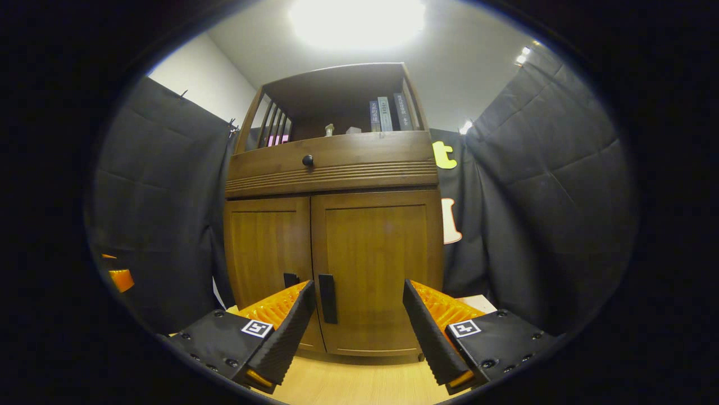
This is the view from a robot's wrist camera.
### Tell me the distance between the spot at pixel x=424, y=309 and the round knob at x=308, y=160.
38.8 centimetres

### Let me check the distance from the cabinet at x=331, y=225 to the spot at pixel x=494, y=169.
106.1 centimetres

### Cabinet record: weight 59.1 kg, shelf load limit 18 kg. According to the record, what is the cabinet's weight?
59.1 kg

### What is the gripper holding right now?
The gripper isn't holding anything.

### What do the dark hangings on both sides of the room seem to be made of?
Black fabric

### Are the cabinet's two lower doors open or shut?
The two lower doors are shut.

